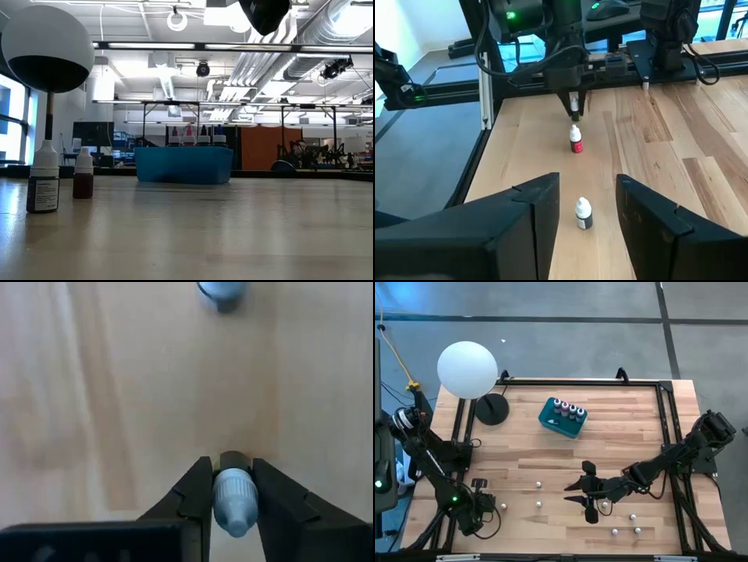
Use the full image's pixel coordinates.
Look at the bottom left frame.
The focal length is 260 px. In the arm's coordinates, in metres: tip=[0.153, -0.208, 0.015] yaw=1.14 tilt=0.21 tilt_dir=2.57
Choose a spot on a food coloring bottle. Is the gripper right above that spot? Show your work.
Food coloring bottle: pixel (234, 498)
Spot straight below the gripper: (238, 472)
Error right in the image ≈ -0.004 m
Error up in the image ≈ 0.000 m
Image right, in the arm's axes = (cos(yaw), sin(yaw)) = (cos(1.14), sin(1.14)) = (0.418, 0.909)
Image up, in the arm's axes = (-sin(yaw), cos(yaw)) = (-0.909, 0.418)
Move = error right × image right + error up × image up = -0.004 × (0.418, 0.909) + 0.000 × (-0.909, 0.418) = (-0.002, -0.004) m
Target = tip + move = (0.153, -0.208) + (-0.002, -0.004) = (0.151, -0.212) m
Distance to move = √((-0.002)² + (-0.004)²) = 0.004 m
Lined up (within 0.02 m)? 0.004 < 0.02, so yes
